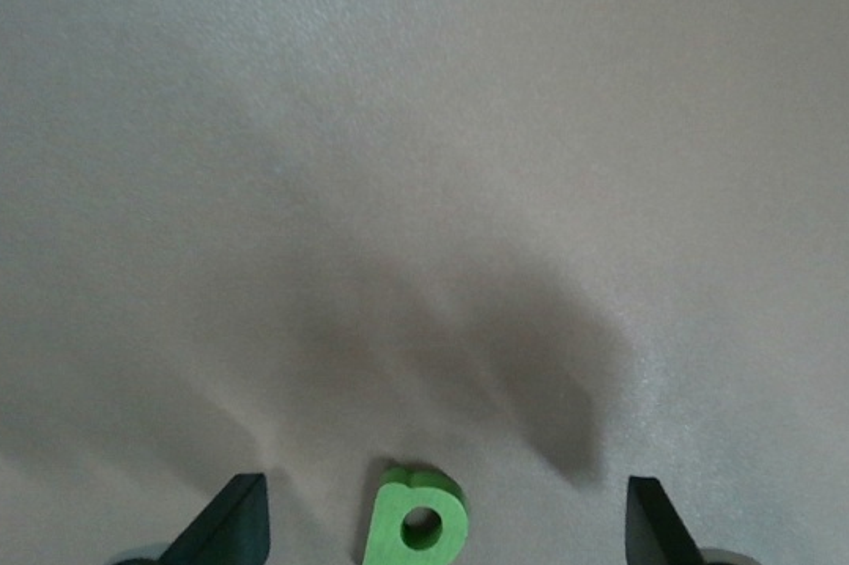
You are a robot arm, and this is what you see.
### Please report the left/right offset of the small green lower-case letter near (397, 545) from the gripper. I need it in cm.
Close to 1.2cm left.

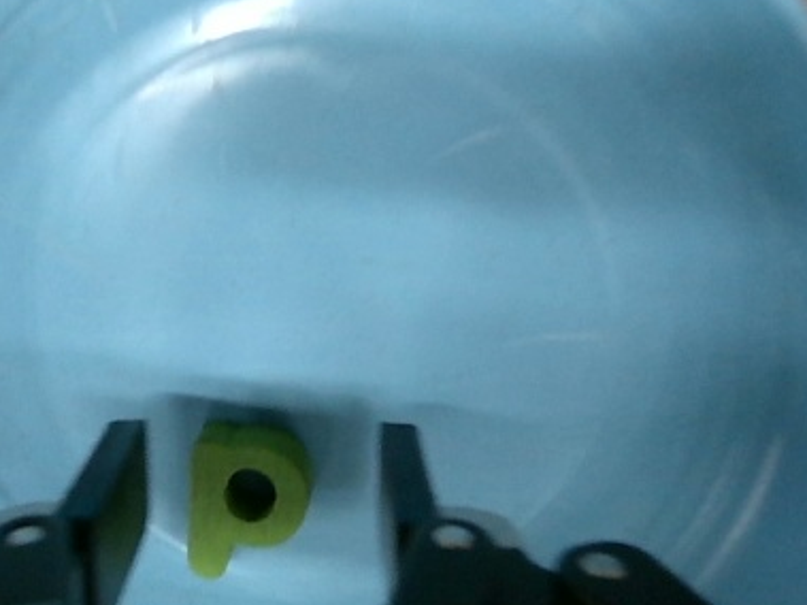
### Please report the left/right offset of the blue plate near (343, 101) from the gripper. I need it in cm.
Close to 1.6cm right.

